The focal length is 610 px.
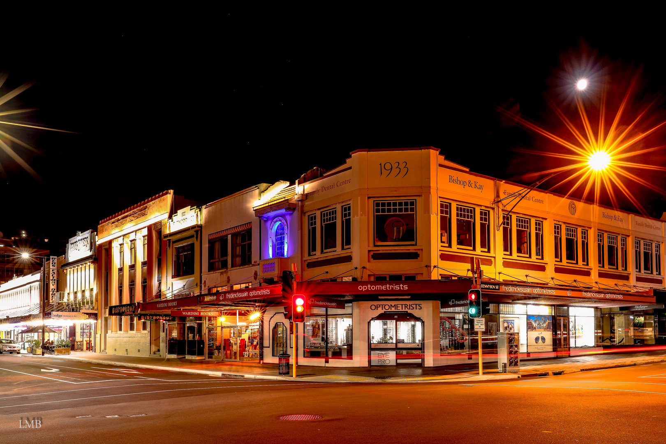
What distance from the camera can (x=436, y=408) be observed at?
12656 mm

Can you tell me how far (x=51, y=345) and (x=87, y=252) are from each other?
27.9ft

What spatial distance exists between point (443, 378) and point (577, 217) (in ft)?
53.7

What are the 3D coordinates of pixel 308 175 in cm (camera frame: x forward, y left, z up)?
(3067, 122, 237)

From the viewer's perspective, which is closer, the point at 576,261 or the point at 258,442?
the point at 258,442

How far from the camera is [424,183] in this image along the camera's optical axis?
86.7ft

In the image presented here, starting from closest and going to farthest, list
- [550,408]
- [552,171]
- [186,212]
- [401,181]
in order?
[550,408] → [401,181] → [552,171] → [186,212]

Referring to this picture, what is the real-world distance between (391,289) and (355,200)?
15.7ft

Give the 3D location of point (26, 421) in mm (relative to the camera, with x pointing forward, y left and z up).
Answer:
(12234, 6205, -4027)

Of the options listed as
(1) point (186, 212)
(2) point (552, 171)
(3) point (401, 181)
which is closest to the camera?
(3) point (401, 181)

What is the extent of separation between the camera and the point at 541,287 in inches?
1047

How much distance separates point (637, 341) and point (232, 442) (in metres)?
35.2

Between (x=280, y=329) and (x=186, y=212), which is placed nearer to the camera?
(x=280, y=329)

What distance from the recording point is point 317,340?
28.5m

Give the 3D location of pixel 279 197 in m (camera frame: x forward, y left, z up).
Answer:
(31.53, 2.77, 1.25)

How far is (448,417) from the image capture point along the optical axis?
36.9 ft

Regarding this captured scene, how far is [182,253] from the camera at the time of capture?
40031 mm

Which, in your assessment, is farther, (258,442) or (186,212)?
(186,212)

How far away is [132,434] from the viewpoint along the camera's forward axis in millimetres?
10305

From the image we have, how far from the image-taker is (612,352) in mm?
34000

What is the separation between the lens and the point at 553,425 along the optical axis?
33.1 ft

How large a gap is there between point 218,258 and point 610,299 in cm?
2157

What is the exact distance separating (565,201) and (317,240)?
1386cm
